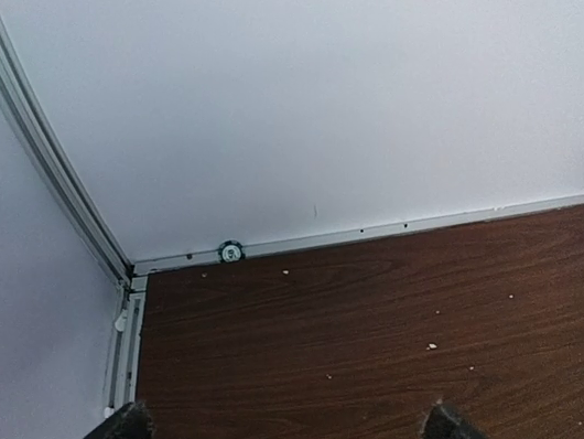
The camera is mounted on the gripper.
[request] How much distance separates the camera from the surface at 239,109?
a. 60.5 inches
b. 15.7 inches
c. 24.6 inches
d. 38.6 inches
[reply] b.
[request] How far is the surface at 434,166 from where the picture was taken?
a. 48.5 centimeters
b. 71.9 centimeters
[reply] a.
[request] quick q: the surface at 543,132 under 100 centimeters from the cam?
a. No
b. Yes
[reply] b.
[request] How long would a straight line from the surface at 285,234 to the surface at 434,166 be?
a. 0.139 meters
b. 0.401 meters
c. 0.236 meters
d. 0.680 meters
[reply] c.
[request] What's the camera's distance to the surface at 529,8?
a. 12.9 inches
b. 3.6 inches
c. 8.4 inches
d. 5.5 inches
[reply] a.
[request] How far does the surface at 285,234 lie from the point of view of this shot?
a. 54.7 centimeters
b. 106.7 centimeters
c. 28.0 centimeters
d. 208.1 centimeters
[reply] a.
